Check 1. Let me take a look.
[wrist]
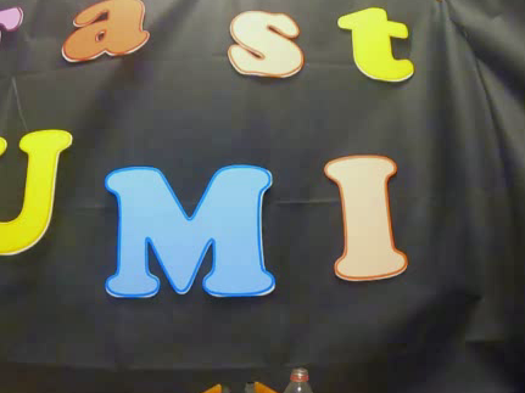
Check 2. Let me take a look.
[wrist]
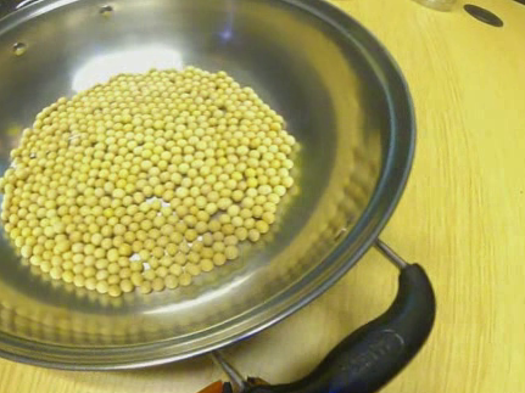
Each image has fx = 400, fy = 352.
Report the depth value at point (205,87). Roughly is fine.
24 centimeters

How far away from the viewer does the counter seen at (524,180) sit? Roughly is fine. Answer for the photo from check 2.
25 centimeters

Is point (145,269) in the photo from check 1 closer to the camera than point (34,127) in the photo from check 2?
No

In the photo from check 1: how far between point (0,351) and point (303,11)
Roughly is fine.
126 centimeters

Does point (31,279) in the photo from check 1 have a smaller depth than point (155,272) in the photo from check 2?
No

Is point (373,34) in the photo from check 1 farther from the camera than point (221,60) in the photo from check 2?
Yes

